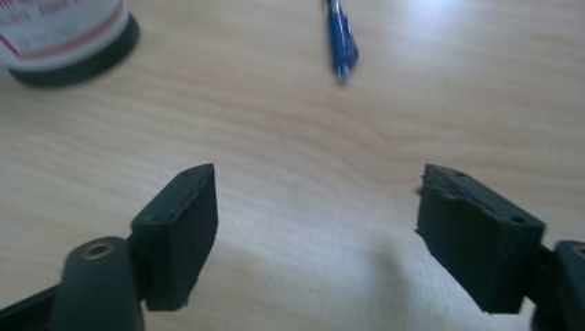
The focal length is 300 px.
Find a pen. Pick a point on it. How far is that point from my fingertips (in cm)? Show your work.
Where the fingertips would meet: pixel (315, 188), depth ≈ 11.2 cm
Pen: pixel (340, 40), depth ≈ 17.8 cm
Ahead = object depth - fingertip depth = 17.8 - 11.2 = 6.6 cm
Right of the fingertips ≈ 2.0 cm
Down from the fingertips ≈ -8.3 cm
Distance = √(ahead² + right² + down²) = √(6.6² + 2.0² + (-8.3)²) = 10.8 cm
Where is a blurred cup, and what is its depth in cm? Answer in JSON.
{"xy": [65, 37], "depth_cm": 16.0}
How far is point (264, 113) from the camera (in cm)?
16.2
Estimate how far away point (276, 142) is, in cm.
15.2
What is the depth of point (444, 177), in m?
0.086
